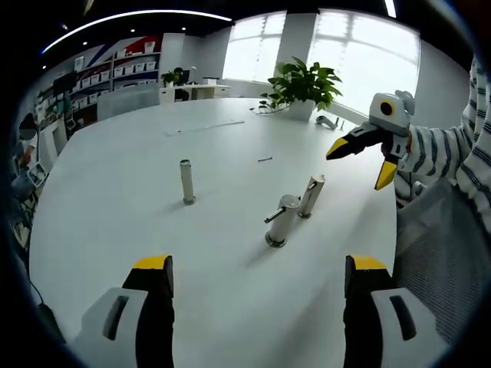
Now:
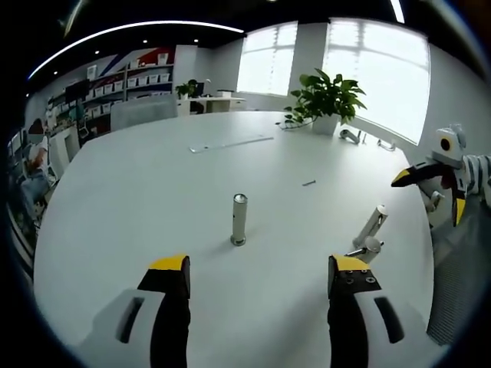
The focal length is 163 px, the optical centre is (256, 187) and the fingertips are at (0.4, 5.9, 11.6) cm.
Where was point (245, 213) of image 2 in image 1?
[191, 175]
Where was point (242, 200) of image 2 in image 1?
[186, 163]
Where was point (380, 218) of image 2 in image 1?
[314, 184]
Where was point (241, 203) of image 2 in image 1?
[184, 165]
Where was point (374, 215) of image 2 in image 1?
[310, 183]
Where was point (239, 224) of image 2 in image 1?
[187, 185]
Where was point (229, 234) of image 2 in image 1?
[183, 197]
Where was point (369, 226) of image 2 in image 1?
[307, 193]
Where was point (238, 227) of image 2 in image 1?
[187, 189]
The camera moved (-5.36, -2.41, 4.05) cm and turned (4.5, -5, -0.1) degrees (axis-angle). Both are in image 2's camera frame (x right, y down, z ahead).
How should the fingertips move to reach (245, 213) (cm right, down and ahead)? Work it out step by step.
Same point in image 1: (191, 175)
Lens distortion: too large to triangulate
Depth by eye ≈ 15.6 cm
Right of the camera = (x - centre x) * depth / focal length = (245 - 256) * 15.6 / 163 = -1.1 cm
Down from the camera = (y - centre y) * depth / focal length = (213 - 187) * 15.6 / 163 = 2.5 cm
Offset = (right, down, depth) - fingertips = (-1.1, 2.5, 15.6) - (0.4, 5.9, 11.6) = (-1.5, -3.4, 4.0) cm
If I closed now, would that point be between the fingertips? no
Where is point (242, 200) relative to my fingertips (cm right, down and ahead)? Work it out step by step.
Same point in image 1: (186, 163)
Lens distortion: too large to triangulate
Depth by eye ≈ 14.6 cm
Right of the camera = (x - centre x) * depth / focal length = (242 - 256) * 14.6 / 163 = -1.3 cm
Down from the camera = (y - centre y) * depth / focal length = (200 - 187) * 14.6 / 163 = 1.2 cm
Offset = (right, down, depth) - fingertips = (-1.3, 1.2, 14.6) - (0.4, 5.9, 11.6) = (-1.7, -4.7, 3.0) cm
If I closed now, would that point be between the fingertips? no
